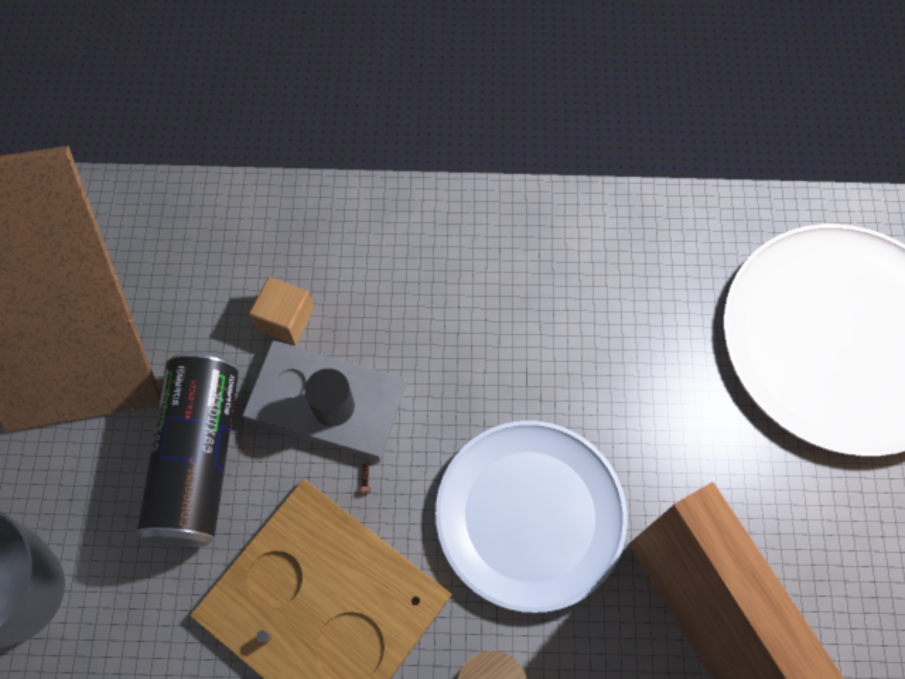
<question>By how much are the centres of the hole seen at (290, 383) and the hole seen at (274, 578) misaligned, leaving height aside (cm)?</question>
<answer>14.4 cm</answer>
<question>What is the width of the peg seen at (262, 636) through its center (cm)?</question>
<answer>0.8 cm</answer>
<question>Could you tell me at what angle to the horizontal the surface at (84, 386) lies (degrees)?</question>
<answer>58°</answer>
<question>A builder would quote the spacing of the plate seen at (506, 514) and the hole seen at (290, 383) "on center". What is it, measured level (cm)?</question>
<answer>20.5 cm</answer>
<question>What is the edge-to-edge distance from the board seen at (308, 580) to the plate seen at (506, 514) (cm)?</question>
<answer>1.3 cm</answer>
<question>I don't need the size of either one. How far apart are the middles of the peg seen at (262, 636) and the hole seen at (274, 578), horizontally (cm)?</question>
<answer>4.0 cm</answer>
